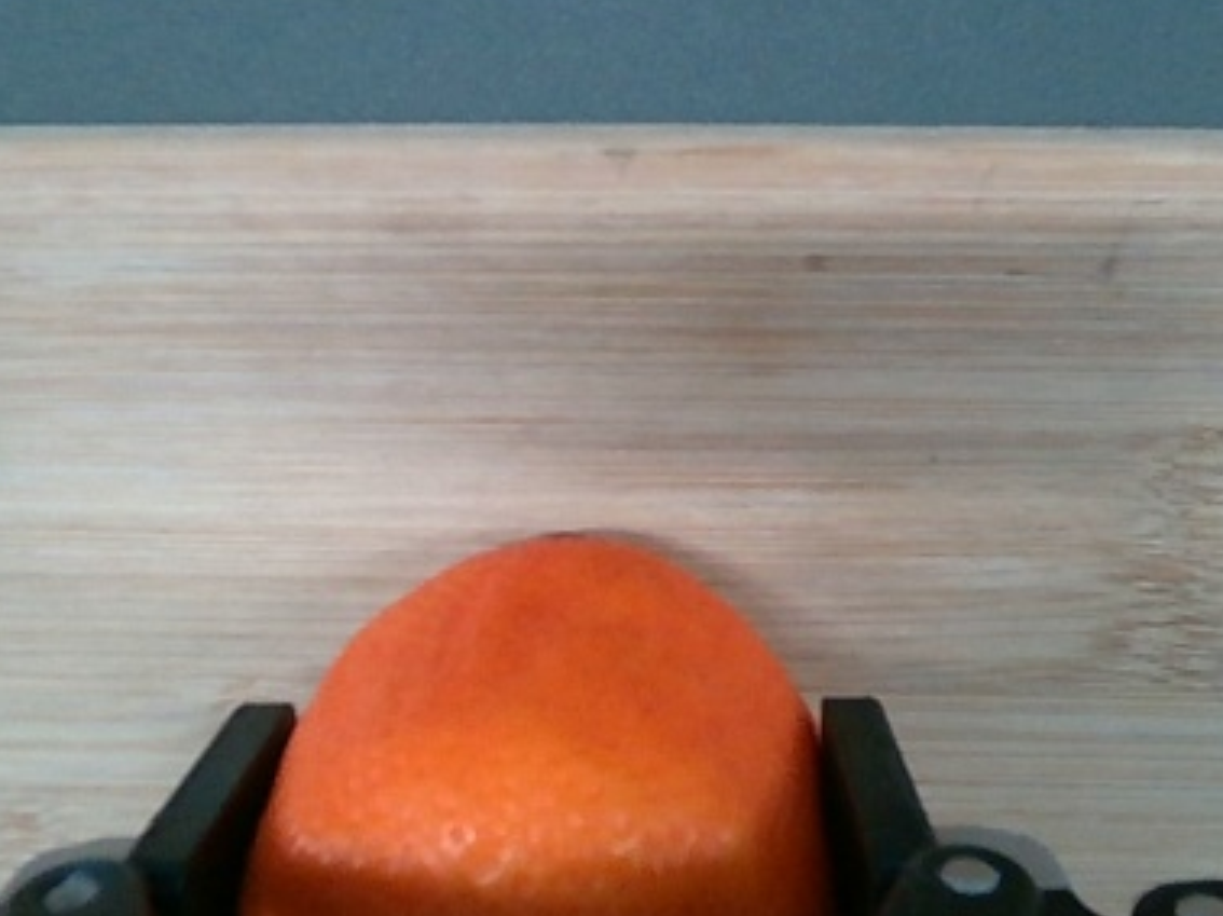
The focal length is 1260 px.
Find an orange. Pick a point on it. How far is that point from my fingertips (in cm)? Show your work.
Where the fingertips would meet: at (562, 808), depth ≈ 16.4 cm
Orange: at (532, 820), depth ≈ 11.9 cm
Ahead = object depth − fingertip depth = 11.9 − 16.4 = -4.5 cm
Right of the fingertips ≈ 0.0 cm
Down from the fingertips ≈ -1.6 cm
Total distance = √(ahead² + right² + down²) = √((-4.5)² + 0.0² + (-1.6)²) = 4.8 cm
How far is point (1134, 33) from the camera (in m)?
0.16
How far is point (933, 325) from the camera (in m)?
0.15
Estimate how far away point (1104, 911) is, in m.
0.17
